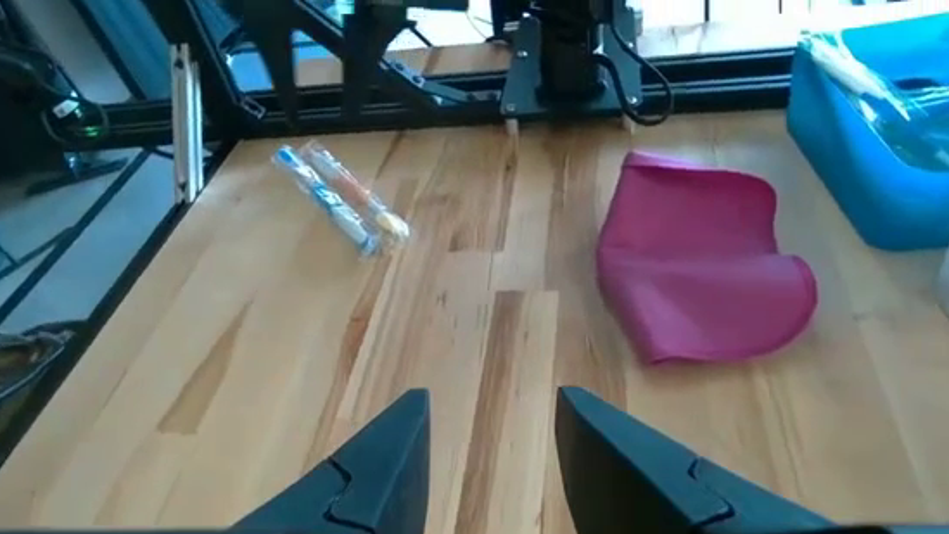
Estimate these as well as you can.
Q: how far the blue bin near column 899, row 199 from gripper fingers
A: 356 mm
